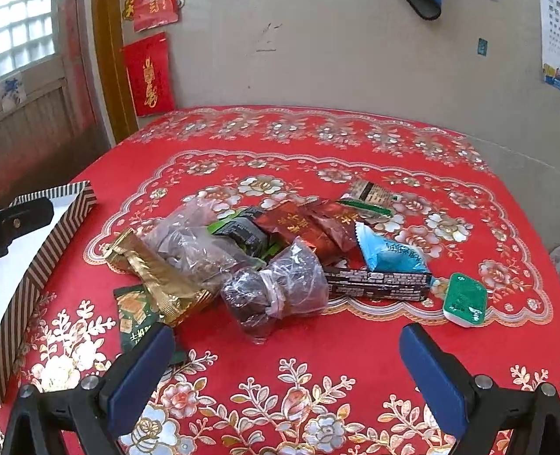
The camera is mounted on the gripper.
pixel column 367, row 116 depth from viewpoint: 60.9cm
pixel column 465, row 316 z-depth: 17.8cm
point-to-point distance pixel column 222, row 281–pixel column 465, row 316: 20.3cm
